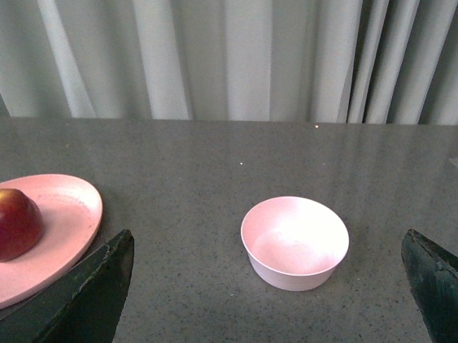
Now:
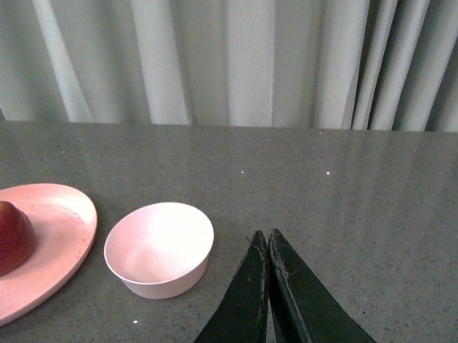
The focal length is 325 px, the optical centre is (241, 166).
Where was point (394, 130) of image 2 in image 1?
[388, 123]
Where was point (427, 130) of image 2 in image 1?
[420, 123]
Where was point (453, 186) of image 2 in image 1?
[444, 176]
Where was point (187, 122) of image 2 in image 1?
[187, 117]
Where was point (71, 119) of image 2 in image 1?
[74, 115]
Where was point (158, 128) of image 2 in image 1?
[159, 122]
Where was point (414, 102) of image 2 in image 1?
[407, 96]
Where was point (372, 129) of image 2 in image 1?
[367, 123]
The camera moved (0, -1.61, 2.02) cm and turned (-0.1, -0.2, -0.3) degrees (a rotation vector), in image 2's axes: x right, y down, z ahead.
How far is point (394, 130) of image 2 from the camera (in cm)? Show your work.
In image 1: (388, 123)
Lens distortion: small
Corrected for the turn = (388, 123) rotated by (0.1, 0.2, 0.3) degrees = (390, 123)
Shift in y = 123 - 130 = -7 px, too small to triangulate
Depth: about 70.5 cm
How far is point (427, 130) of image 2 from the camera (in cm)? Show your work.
In image 1: (420, 123)
Lens distortion: small
Corrected for the turn = (420, 123) rotated by (0.1, 0.2, 0.3) degrees = (422, 123)
Shift in y = 123 - 130 = -7 px, too small to triangulate
Depth: about 71.7 cm
